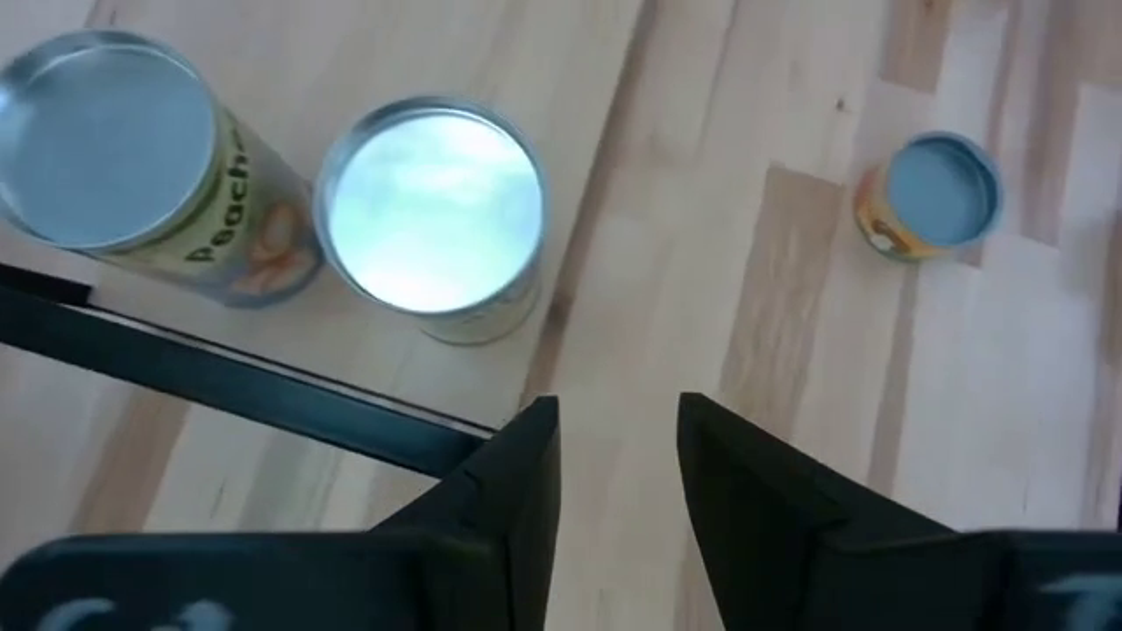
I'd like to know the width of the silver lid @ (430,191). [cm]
6.6
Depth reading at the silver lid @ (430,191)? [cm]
17.0
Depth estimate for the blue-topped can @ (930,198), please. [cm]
30.3
